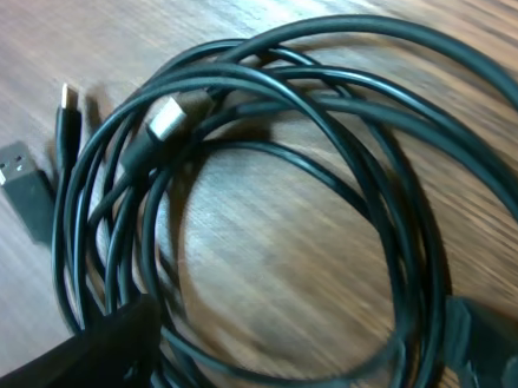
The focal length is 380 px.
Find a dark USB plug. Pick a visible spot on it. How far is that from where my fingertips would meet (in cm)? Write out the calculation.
Where the fingertips would meet: pixel (306, 315), depth ≈ 9.5 cm
Dark USB plug: pixel (24, 182), depth ≈ 14.3 cm
Ahead = object depth − fingertip depth = 14.3 − 9.5 = 4.8 cm
Right of the fingertips ≈ -10.7 cm
Down from the fingertips ≈ -3.2 cm
Distance = √(ahead² + right² + down²) = √(4.8² + (-10.7)² + (-3.2)²) = 12.2 cm
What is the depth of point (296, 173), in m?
0.111
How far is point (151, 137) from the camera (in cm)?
11.3
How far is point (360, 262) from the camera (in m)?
0.107
